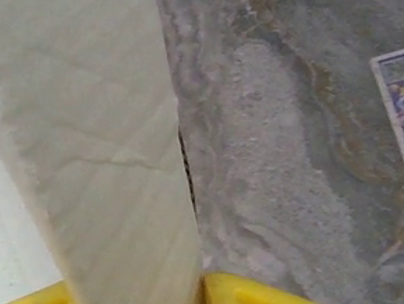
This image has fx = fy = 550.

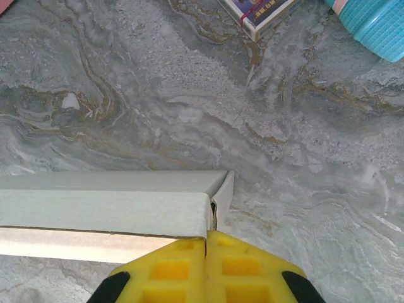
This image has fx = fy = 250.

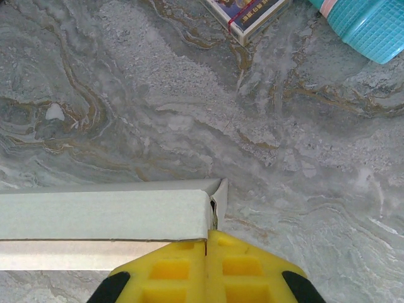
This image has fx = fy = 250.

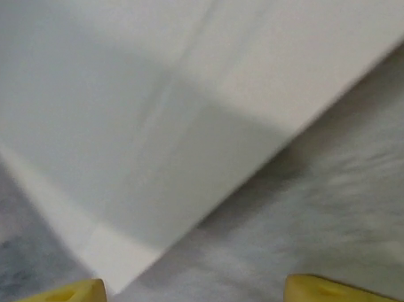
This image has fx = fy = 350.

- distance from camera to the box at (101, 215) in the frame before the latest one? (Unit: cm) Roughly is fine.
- 10 centimeters
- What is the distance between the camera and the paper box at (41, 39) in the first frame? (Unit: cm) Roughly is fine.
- 5 centimeters
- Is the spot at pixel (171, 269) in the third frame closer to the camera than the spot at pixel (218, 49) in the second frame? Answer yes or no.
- yes
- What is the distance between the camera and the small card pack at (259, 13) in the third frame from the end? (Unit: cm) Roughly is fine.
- 22 centimeters
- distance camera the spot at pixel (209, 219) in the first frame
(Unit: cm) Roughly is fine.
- 36 centimeters
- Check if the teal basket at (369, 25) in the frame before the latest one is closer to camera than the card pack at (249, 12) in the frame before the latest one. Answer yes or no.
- yes
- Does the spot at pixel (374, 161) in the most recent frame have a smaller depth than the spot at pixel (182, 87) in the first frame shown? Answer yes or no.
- yes
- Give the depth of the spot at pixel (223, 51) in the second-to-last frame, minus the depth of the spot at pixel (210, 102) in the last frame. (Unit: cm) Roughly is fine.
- 14 centimeters
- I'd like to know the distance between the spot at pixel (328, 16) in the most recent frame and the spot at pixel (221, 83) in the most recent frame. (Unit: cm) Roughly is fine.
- 3 centimeters
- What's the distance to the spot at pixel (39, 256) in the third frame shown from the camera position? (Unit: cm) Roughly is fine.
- 10 centimeters
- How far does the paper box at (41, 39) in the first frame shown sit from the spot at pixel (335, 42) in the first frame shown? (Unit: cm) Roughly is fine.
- 34 centimeters
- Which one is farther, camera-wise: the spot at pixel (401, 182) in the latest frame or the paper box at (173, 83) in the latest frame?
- the paper box at (173, 83) in the latest frame
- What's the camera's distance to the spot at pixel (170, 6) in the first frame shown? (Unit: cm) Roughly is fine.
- 41 centimeters
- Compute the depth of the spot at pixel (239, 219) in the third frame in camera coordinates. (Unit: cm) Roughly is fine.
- 22 centimeters
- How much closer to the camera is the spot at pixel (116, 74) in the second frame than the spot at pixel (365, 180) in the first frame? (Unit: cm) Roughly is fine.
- 8 centimeters
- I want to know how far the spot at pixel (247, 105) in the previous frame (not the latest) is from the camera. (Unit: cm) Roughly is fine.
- 23 centimeters
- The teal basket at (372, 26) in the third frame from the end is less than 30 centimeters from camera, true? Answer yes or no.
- yes
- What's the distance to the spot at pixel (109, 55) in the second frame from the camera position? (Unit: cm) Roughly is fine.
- 26 centimeters
